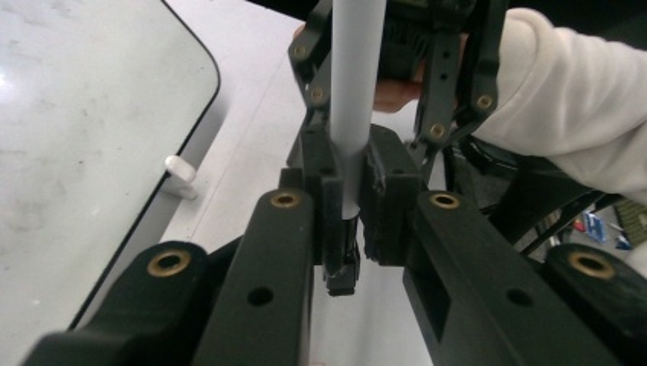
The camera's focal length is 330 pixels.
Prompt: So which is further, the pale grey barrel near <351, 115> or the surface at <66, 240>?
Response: the surface at <66, 240>

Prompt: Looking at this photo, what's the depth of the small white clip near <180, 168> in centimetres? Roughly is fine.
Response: 22 cm

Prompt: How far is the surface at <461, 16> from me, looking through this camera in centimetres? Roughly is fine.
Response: 16 cm

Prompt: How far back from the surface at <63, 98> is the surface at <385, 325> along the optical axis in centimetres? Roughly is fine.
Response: 5 cm

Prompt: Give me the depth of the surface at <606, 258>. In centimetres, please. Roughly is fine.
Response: 6 cm

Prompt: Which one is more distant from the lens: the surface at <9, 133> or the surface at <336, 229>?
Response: the surface at <9, 133>

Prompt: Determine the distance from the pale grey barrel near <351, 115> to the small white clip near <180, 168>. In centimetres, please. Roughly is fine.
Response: 16 cm

